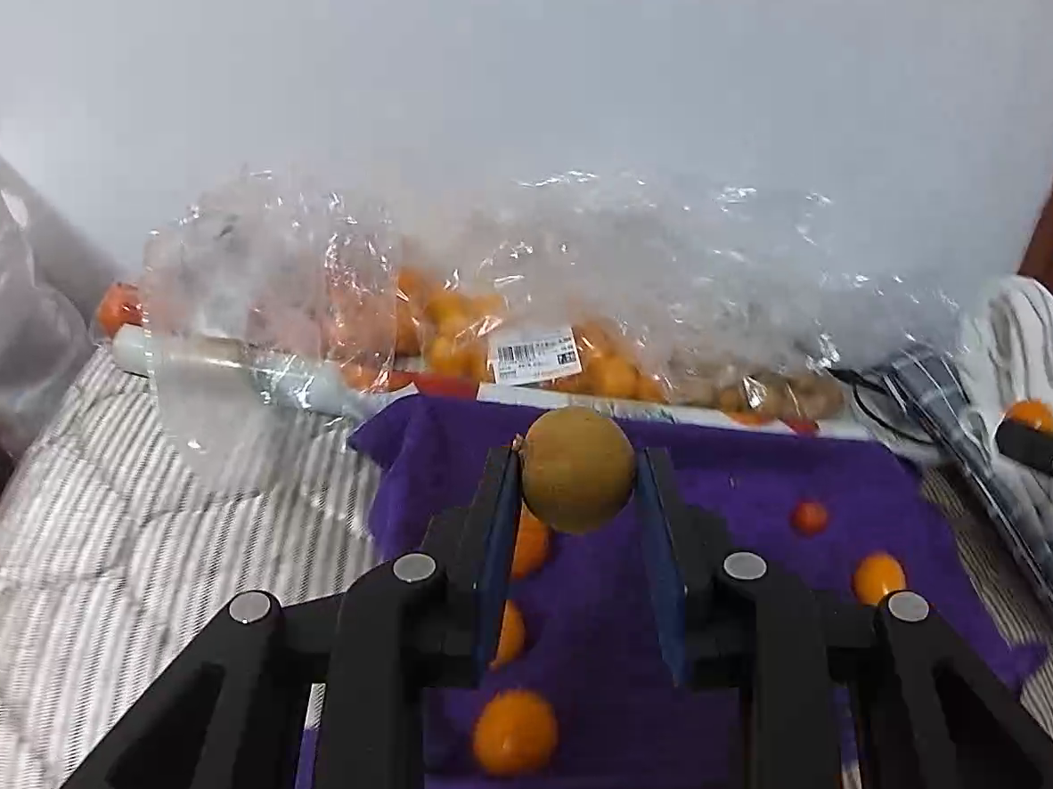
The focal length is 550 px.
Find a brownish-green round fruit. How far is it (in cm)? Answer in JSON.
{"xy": [577, 459], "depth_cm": 11.1}
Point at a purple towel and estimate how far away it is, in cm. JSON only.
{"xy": [641, 744], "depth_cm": 18.0}
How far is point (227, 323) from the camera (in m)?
0.28
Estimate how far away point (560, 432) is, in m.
0.12
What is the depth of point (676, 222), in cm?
39.4
